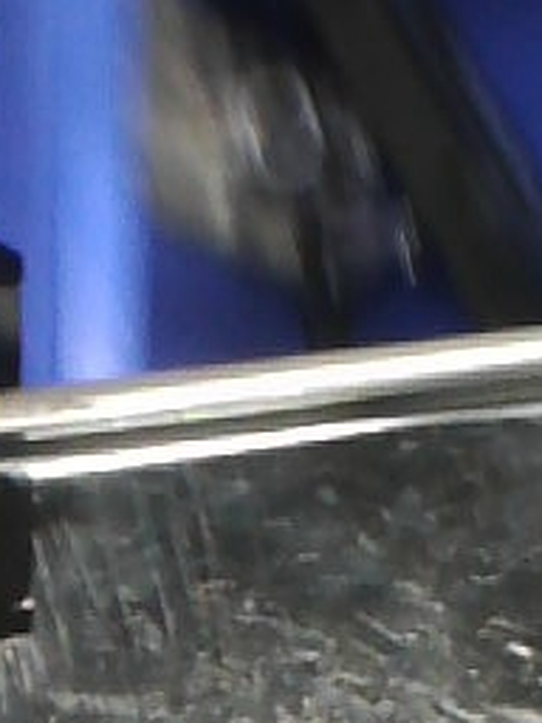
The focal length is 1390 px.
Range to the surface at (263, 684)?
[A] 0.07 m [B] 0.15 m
B
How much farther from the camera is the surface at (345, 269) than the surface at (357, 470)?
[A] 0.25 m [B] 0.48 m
B
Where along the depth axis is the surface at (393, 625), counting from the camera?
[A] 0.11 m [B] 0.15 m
B
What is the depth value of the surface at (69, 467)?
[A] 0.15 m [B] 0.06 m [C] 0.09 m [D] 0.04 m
A
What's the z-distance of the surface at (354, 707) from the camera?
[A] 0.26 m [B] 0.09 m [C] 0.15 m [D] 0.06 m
C
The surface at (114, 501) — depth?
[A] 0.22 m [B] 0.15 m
B
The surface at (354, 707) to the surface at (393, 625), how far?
0.01 m
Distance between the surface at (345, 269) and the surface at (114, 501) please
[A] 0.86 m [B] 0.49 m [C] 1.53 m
B
